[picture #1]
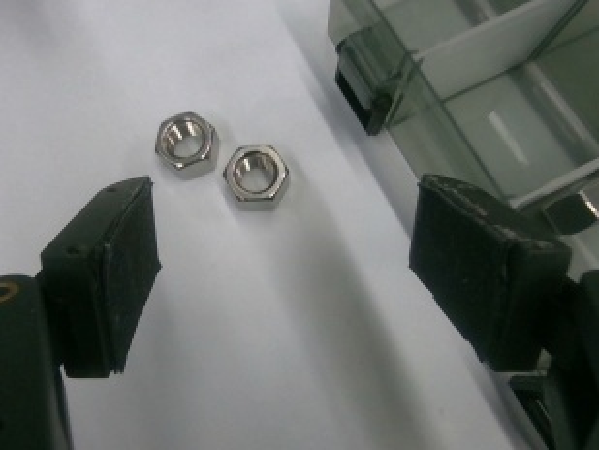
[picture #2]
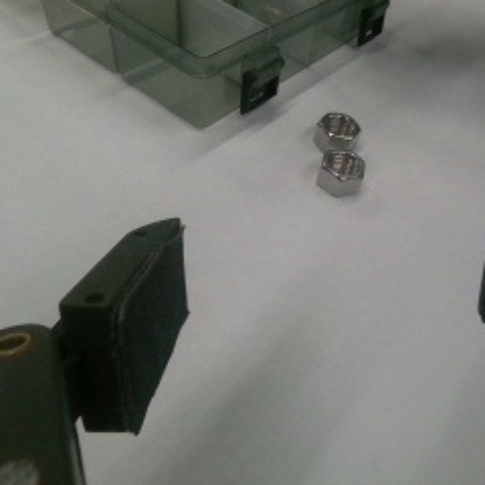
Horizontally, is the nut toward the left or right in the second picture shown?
Right.
